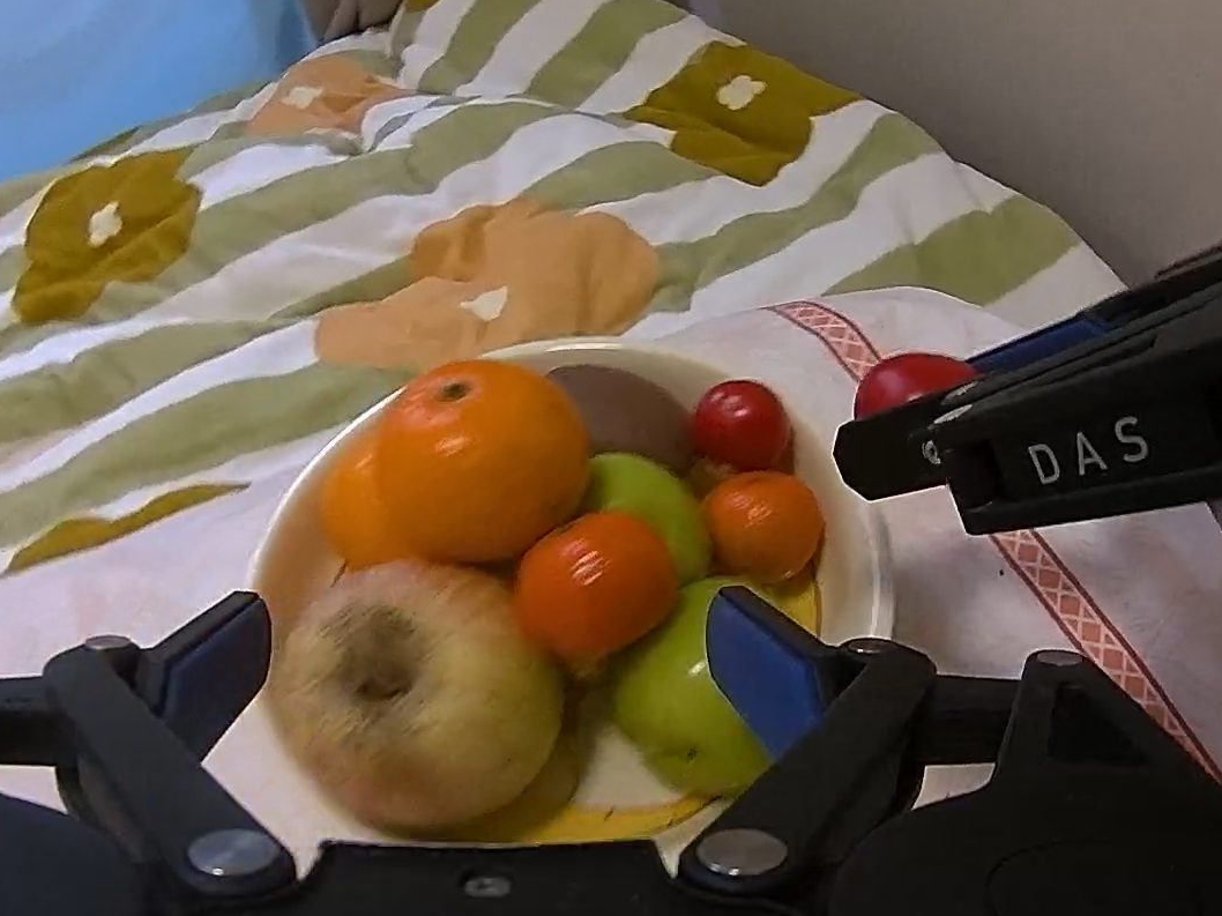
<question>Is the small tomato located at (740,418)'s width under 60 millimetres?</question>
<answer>Yes.</answer>
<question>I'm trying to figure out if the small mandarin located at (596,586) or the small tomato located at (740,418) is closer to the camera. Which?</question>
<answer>small mandarin</answer>
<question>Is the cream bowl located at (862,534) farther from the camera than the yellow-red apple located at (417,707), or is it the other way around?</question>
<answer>cream bowl</answer>
